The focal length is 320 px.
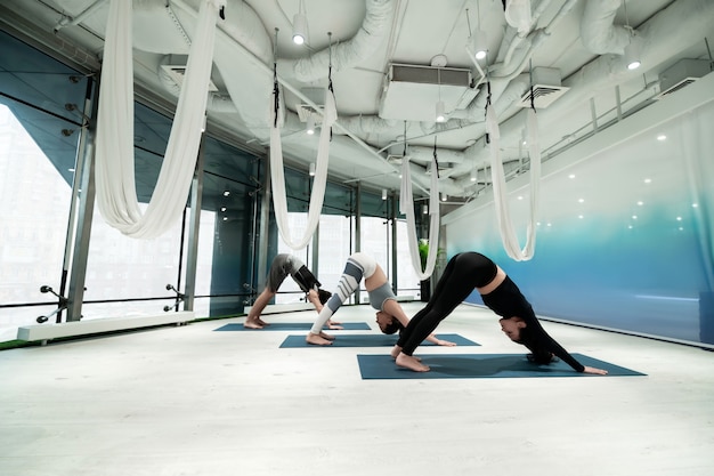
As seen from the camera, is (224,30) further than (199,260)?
No

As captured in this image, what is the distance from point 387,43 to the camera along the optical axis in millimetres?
4477

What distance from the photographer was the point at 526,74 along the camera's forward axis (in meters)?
5.00

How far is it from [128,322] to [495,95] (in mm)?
6198

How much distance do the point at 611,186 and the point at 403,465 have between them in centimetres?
566

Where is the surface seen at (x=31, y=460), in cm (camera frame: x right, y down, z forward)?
(-123, 84, 119)

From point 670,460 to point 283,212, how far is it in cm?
386

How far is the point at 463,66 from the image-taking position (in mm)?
4930

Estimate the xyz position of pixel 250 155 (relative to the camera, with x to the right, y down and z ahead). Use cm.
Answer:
(-248, -191, 736)

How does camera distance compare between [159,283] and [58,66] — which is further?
[159,283]

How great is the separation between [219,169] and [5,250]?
375 cm

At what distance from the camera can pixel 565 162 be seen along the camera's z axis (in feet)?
19.4

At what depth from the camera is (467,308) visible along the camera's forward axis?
8.98 meters

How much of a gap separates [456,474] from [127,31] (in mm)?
3418

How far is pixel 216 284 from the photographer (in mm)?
6547

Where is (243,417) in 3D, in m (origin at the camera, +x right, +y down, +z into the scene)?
(-0.58, 0.91, 1.61)

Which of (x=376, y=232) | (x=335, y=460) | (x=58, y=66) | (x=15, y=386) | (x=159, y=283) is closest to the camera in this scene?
(x=335, y=460)

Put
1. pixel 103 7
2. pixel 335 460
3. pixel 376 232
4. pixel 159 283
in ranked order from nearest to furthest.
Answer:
pixel 335 460 < pixel 103 7 < pixel 159 283 < pixel 376 232

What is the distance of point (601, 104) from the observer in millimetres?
5867

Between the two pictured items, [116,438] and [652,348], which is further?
[652,348]

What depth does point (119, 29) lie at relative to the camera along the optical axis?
7.75 feet

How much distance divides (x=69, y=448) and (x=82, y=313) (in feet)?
12.4

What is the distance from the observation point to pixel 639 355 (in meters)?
3.17
